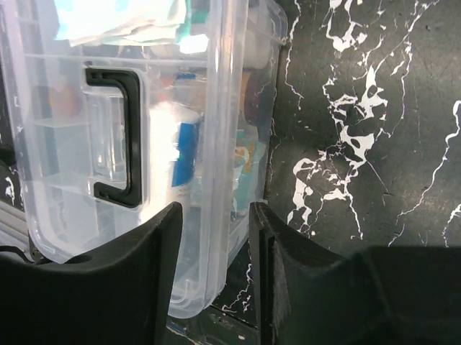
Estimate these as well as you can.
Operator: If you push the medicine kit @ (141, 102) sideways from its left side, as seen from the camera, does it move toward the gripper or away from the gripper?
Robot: toward the gripper
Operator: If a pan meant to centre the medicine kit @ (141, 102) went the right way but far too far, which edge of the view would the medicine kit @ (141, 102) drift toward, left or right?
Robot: right
